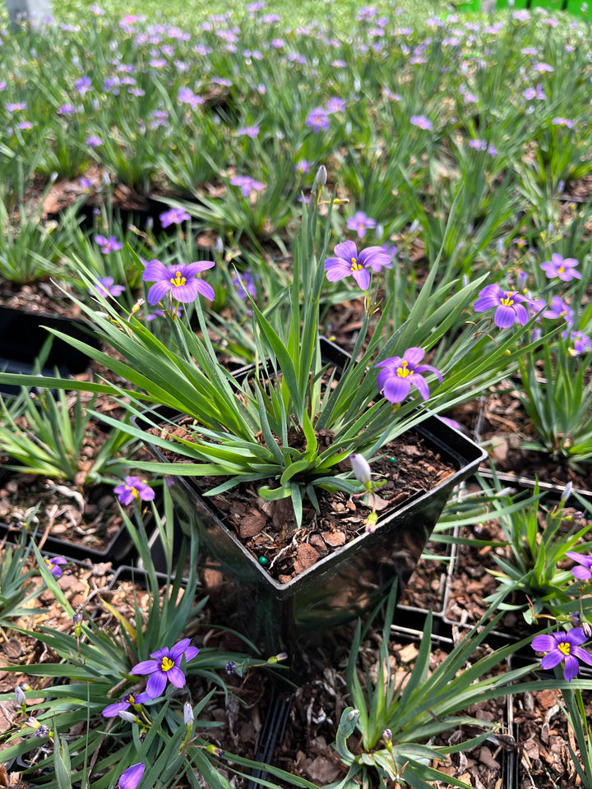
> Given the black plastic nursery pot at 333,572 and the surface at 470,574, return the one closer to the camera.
the black plastic nursery pot at 333,572
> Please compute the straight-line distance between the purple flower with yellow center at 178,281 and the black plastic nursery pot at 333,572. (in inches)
approx. 4.5 inches
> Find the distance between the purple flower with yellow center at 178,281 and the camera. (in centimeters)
approx. 24.4 centimeters
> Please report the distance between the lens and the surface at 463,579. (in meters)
approx. 0.335 meters
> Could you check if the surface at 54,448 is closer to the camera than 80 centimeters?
yes
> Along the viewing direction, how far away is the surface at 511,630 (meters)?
approx. 0.311 meters
